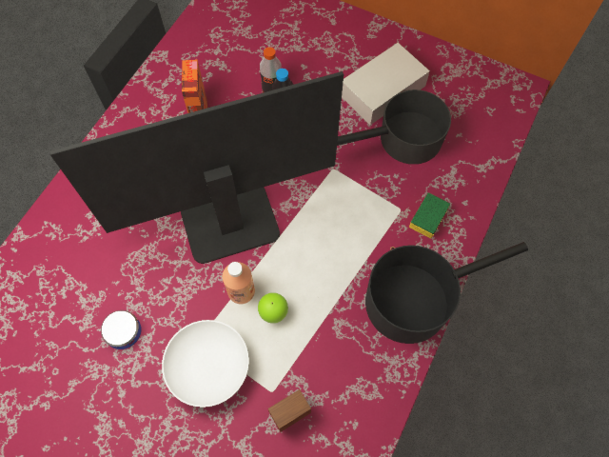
true distance the monitor at <210, 166> to the block at <289, 410> (m) ... 0.53
camera-to-block at <289, 410> distance (m) ... 1.26
distance from camera to the monitor at <210, 166> (m) ... 1.24
lens-to-sponge at <429, 215> distance (m) ... 1.49
the spot at pixel <579, 38> camera range (m) ... 1.54
farther of the spot at pixel <300, 394> and the spot at pixel <70, 121> ... spot at pixel <70, 121>
the can at <121, 329> camera range (m) ... 1.37
camera range to the spot at pixel <370, 120> (m) ... 1.62
